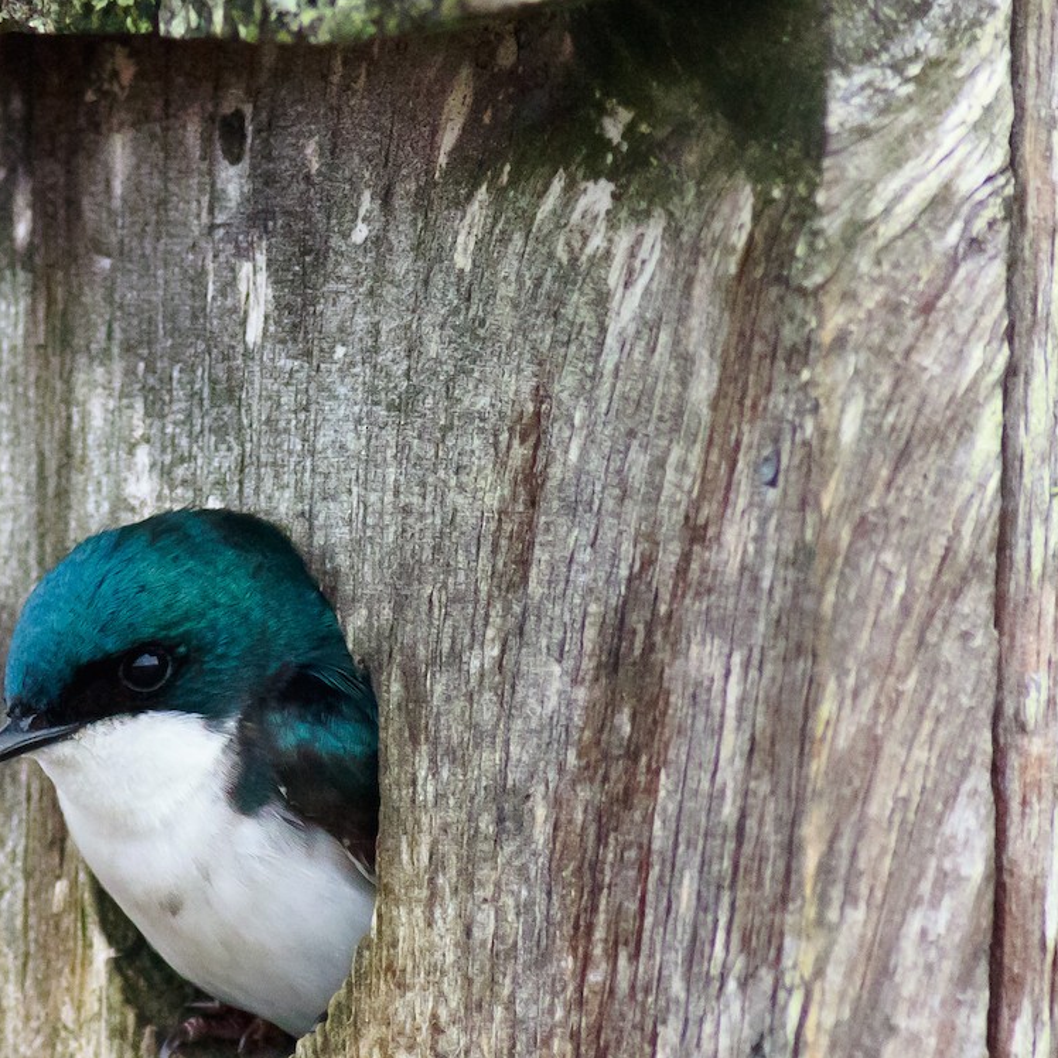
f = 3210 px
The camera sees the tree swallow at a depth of 26 cm.
